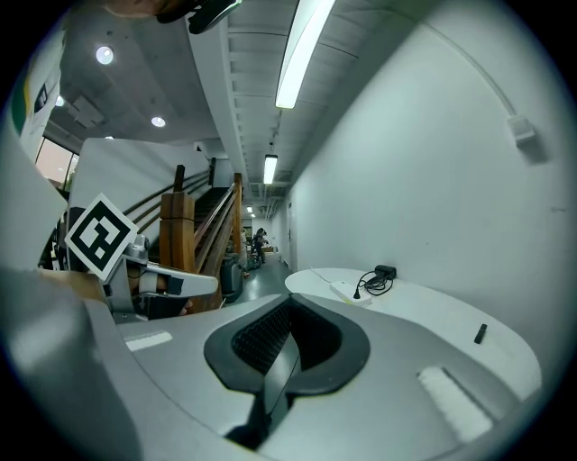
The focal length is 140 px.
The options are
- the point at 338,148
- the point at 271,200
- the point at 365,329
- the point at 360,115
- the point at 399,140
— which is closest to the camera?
the point at 365,329

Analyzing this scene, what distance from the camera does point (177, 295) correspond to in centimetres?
11.7

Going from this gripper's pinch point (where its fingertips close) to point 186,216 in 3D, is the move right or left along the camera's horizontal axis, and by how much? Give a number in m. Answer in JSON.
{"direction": "left", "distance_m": 0.594}

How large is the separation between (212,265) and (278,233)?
3653mm

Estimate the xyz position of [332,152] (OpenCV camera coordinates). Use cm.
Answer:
(46.8, -84.6, 136.2)

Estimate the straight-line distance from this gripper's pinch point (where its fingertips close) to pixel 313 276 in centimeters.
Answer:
81.3

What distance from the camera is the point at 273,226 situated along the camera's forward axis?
502.3 cm

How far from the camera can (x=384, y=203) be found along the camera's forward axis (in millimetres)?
751

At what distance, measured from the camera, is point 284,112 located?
1429 mm

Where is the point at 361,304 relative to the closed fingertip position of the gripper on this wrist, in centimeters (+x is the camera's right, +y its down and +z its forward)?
(28.1, 24.2, 34.3)

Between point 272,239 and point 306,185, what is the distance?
3.10m

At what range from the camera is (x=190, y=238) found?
72.7 cm

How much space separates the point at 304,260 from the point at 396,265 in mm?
1972

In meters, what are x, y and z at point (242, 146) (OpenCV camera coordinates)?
(-0.865, -1.486, 2.159)

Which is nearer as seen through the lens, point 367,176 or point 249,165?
point 367,176

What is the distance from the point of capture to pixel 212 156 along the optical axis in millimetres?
4577

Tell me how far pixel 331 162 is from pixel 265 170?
148.9cm

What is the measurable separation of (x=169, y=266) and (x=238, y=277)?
66.41 inches

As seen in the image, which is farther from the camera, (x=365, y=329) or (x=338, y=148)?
(x=338, y=148)

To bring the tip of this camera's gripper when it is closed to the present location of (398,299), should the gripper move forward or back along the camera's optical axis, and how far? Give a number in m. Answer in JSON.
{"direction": "forward", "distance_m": 0.333}

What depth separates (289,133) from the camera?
1890 millimetres

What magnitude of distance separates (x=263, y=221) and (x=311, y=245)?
3140 mm

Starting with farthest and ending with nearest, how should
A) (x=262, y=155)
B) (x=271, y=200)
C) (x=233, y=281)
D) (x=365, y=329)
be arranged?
(x=271, y=200) → (x=262, y=155) → (x=233, y=281) → (x=365, y=329)

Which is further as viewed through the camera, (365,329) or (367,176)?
(367,176)

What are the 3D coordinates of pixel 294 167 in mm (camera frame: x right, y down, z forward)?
(102, -1484, 3103)

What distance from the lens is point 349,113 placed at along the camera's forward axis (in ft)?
3.16

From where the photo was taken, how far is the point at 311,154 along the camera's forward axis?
198.3cm
